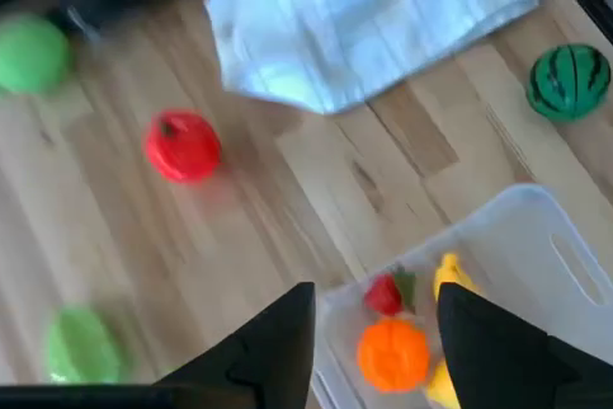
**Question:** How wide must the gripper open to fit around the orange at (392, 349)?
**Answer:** Approximately 5.2 cm.

